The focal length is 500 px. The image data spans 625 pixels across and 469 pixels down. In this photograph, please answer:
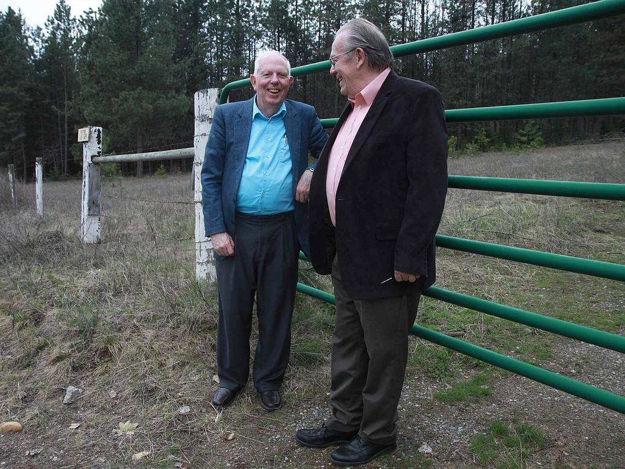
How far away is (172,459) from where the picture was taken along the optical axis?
7.97ft

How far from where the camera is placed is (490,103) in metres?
10.7

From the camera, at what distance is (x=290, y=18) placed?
32.7m

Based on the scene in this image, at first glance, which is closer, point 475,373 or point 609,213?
point 475,373

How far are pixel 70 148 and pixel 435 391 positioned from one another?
38.4 m

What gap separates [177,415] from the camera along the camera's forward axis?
2766mm

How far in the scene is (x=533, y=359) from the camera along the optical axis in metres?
3.08

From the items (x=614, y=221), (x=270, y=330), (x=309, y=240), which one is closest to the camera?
(x=309, y=240)

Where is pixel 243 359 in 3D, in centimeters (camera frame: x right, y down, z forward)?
(-41, 75, 294)

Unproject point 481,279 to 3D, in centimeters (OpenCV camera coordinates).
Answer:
(148, 39, 437)

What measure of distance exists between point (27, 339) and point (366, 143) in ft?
10.0

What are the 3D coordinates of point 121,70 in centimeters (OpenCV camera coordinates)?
(-1021, -873, 2625)

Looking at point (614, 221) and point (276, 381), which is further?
point (614, 221)

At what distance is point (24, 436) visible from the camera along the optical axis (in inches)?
106

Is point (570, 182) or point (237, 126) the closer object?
point (570, 182)

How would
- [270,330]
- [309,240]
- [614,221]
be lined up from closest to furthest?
1. [309,240]
2. [270,330]
3. [614,221]

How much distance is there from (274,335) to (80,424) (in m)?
1.19

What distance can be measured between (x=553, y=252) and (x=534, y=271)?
0.65 metres

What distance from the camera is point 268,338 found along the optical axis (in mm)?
2942

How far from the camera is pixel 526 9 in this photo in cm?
2281

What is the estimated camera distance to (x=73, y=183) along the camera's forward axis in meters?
25.9

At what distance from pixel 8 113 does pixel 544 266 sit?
38.0m

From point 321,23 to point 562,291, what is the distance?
3057 cm
